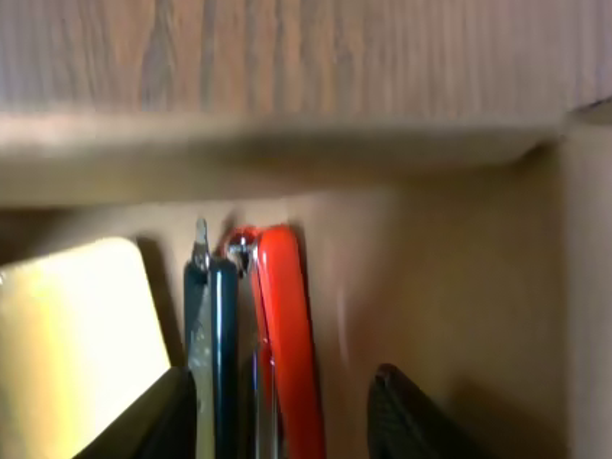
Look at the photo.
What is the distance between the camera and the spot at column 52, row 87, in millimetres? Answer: 127 millimetres
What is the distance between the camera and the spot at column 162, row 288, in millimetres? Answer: 137 millimetres
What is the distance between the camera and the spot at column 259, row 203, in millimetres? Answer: 146 millimetres
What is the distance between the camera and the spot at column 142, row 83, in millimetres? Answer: 137 millimetres
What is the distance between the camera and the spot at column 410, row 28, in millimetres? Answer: 172 millimetres
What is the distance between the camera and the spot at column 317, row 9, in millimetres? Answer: 158 millimetres
